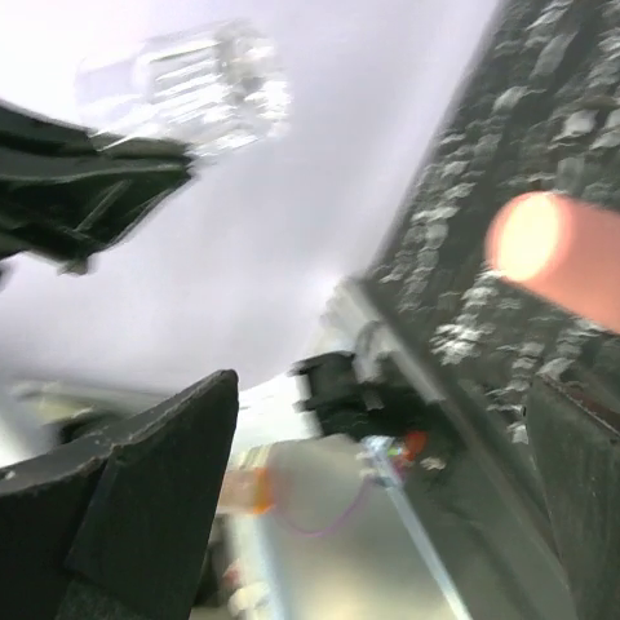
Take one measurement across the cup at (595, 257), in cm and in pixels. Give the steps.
Physical span ~ 7.3 cm
Opposite edges: (577, 314), (611, 211)
Apparent span = sqrt((611 - 577)**2 + (314 - 211)**2) = 108 px
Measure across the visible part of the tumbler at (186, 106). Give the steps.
Physical span ~ 7.0 cm
Opposite edges: (167, 34), (200, 159)
Apparent span = sqrt((200 - 167)**2 + (159 - 34)**2) = 129 px
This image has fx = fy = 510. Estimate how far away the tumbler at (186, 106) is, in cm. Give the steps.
Distance = focal length * physical span / apparent span = 510 * 7.0 / 129 = 27.7 cm
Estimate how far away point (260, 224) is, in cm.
76.0
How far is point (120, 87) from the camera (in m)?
0.28
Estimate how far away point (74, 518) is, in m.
0.07
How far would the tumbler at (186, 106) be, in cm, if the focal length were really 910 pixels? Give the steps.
Distance = focal length * physical span / apparent span = 910 * 7.0 / 129 = 49.4 cm
